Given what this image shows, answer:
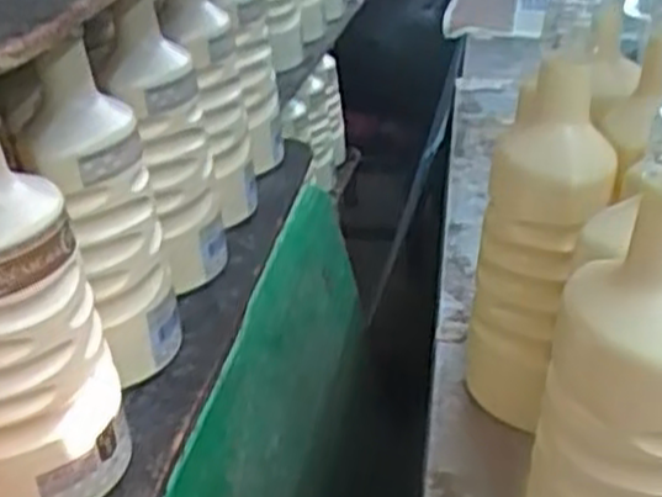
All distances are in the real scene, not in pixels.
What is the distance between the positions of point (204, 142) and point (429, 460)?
0.269 meters

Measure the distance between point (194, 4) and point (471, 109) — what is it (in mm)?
355

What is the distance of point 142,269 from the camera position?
59.4 cm

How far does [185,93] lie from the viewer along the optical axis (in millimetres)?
649

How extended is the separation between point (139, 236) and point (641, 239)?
1.032 ft

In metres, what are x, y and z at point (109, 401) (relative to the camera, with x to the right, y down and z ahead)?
(-0.124, 0.085, 0.525)

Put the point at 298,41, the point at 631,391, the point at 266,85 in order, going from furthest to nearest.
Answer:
the point at 298,41 > the point at 266,85 > the point at 631,391

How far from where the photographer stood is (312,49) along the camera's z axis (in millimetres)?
999

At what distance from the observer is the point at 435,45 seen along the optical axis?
3.532 ft

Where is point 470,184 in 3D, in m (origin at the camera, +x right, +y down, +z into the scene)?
(0.121, -0.055, 0.842)

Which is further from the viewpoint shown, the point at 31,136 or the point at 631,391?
the point at 31,136

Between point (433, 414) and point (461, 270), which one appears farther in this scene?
point (461, 270)

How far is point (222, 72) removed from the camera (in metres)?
0.730

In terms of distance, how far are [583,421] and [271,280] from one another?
0.384 metres

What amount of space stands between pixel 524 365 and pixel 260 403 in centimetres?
21.8

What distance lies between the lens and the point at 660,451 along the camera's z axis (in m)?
0.379

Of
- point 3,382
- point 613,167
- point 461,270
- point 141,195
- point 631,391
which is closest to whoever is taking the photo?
point 631,391

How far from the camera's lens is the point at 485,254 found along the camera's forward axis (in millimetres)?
573

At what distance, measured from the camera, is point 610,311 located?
0.397 meters

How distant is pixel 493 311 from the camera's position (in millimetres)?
569

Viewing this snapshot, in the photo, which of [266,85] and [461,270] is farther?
[266,85]

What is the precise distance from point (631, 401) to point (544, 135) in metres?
0.186

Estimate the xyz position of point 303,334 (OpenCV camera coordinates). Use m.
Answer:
(-0.023, 0.073, 0.805)
